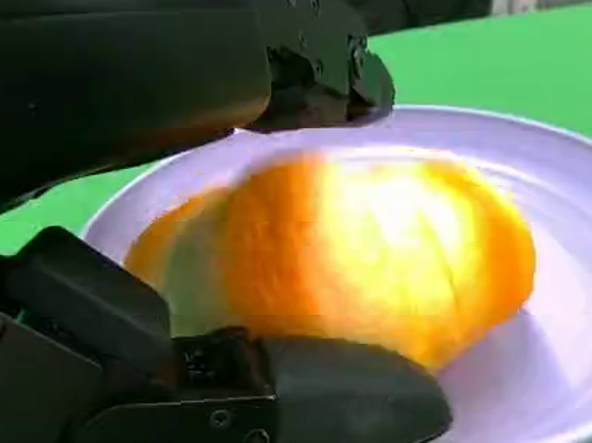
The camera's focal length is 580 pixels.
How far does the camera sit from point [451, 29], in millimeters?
476

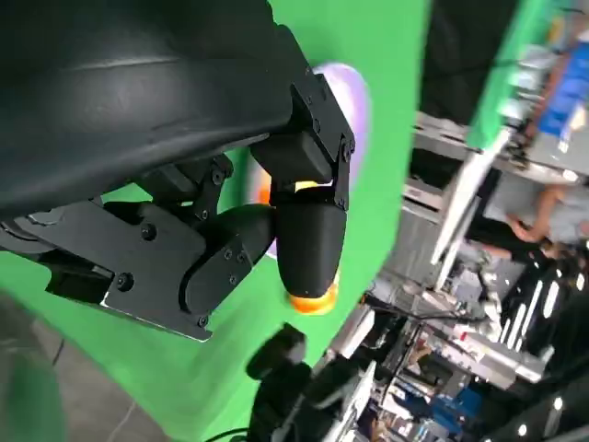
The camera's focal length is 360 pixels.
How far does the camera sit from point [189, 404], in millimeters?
371

